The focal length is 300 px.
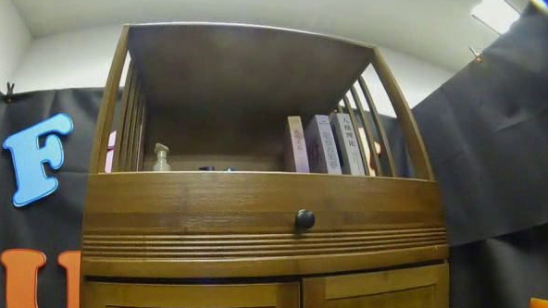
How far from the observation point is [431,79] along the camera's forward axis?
2.079 meters

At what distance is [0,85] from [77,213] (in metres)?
0.638

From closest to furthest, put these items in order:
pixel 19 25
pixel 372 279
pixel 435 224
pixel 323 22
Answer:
pixel 372 279 → pixel 435 224 → pixel 19 25 → pixel 323 22

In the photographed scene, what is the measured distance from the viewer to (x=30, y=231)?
0.576 m

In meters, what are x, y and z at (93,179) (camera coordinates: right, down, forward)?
(-0.210, 0.027, 0.301)

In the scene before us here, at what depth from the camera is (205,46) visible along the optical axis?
0.612 meters

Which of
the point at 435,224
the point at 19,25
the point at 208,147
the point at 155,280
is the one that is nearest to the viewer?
the point at 155,280

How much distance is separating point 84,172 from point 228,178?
60.6 cm

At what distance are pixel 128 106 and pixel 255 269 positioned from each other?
0.450m

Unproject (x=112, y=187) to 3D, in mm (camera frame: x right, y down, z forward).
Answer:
(-186, 38, 304)

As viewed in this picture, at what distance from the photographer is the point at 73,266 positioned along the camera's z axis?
0.588 m

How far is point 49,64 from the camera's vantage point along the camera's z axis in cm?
124.1

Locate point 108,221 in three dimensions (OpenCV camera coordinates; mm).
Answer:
(-182, 80, 282)

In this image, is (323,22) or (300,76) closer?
(300,76)

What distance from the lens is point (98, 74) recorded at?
1282 millimetres

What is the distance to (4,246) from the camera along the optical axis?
20.28 inches

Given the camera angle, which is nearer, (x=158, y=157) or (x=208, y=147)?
(x=158, y=157)

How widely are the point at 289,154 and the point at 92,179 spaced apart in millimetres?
494

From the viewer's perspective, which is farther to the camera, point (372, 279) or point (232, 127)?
point (232, 127)

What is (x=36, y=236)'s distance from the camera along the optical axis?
0.579 metres

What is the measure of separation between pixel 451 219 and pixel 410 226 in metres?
0.837

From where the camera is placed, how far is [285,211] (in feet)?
1.158

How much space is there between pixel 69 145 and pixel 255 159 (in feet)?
1.841
